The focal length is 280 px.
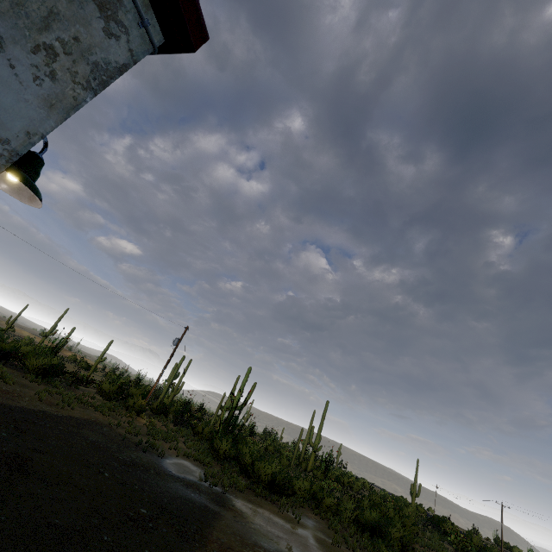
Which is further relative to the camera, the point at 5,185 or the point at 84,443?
the point at 84,443

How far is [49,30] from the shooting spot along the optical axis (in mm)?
963

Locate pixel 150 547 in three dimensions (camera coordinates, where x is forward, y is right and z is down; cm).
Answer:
(586, -267, 576)

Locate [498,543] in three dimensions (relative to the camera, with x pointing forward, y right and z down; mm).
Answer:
(69000, 55523, 66952)

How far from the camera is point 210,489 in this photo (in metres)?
12.1

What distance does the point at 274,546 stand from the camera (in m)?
8.98

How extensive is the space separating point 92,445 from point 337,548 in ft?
36.8

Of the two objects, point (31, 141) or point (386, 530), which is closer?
point (31, 141)

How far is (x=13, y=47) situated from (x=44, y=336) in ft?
228

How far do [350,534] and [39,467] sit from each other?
15.8m

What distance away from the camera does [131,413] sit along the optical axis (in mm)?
21109

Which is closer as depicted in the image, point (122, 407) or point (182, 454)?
point (182, 454)

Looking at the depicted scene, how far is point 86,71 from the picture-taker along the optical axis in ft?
3.60

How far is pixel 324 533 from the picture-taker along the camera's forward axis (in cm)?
1355

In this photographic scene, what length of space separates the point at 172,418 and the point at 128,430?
11.5 m

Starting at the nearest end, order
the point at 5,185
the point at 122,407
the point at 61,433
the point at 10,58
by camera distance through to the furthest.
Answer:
the point at 10,58, the point at 5,185, the point at 61,433, the point at 122,407

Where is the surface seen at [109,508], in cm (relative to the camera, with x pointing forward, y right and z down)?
(657, -397, 553)

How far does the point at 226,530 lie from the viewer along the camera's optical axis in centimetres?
848

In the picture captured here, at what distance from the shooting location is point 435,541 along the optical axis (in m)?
24.9

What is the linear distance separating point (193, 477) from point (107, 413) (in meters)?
8.20

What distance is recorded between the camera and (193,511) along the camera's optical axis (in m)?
8.82

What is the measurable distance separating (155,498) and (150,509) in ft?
3.29

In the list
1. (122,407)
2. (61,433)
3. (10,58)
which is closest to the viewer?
(10,58)
